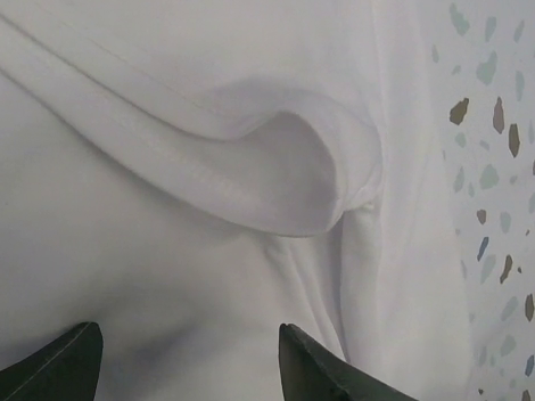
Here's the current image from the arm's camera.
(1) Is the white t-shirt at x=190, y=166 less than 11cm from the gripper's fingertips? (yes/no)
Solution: Yes.
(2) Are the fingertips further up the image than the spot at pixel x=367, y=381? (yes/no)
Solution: Yes.
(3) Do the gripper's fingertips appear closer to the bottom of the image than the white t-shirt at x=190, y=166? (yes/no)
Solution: Yes.
